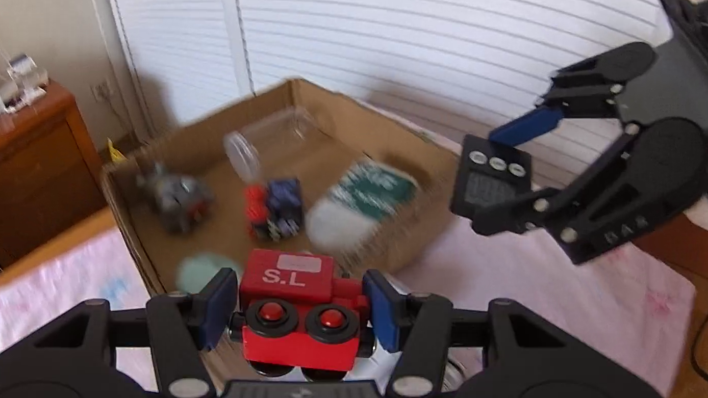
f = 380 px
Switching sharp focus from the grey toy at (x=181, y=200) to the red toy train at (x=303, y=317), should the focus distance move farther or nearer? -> nearer
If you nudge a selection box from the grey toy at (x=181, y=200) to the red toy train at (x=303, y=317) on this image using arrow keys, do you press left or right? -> right
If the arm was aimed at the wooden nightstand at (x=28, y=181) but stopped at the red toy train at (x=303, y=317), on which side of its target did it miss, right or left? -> right
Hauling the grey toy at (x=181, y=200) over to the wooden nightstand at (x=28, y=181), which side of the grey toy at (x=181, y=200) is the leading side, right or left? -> left
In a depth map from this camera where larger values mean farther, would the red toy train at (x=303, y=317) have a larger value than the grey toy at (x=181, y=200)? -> no
